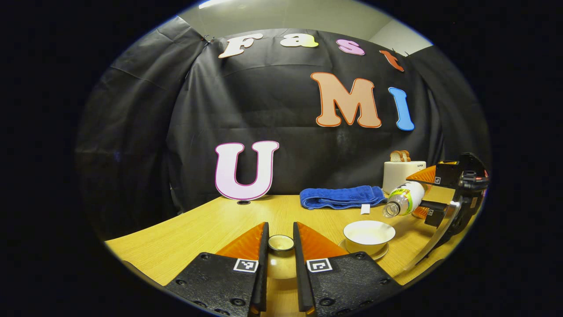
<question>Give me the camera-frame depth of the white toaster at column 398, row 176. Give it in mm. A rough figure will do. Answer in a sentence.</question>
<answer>The image puts the white toaster at column 398, row 176 at a depth of 421 millimeters.</answer>
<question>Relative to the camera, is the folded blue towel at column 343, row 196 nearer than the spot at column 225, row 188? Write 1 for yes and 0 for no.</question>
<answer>1</answer>
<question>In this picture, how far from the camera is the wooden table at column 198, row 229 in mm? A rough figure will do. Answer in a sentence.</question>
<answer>The depth at the wooden table at column 198, row 229 is 260 millimeters.</answer>
